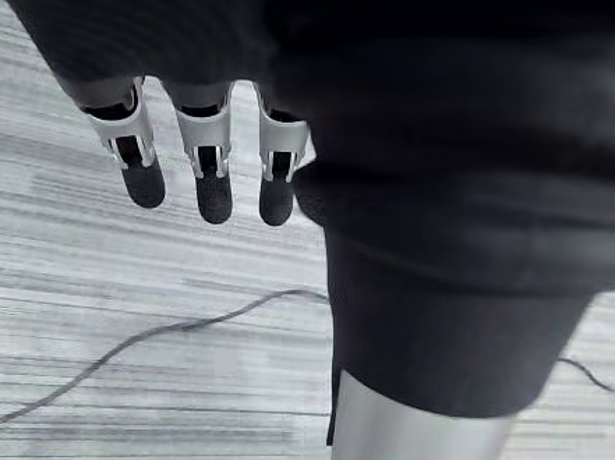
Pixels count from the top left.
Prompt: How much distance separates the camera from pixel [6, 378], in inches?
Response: 18.7 in.

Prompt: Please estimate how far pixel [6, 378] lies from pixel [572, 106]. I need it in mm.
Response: Approximately 609 mm.

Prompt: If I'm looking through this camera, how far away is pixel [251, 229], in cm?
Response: I'd say 65.4 cm.

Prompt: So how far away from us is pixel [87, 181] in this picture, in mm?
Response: Depth: 578 mm.

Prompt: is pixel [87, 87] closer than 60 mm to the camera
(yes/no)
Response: No

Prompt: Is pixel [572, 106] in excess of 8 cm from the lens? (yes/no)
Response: No

